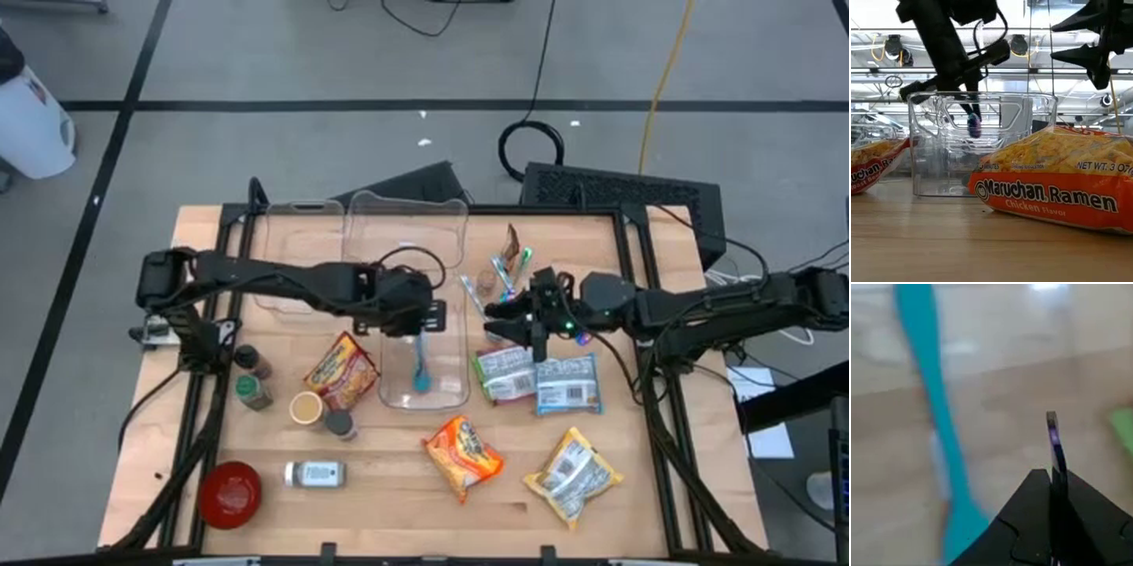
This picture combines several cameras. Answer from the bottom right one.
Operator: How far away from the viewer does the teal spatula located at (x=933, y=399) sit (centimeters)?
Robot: 19.5 cm
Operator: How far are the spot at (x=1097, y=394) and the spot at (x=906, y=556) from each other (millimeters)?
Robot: 143 mm
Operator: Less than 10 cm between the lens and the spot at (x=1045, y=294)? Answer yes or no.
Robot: no
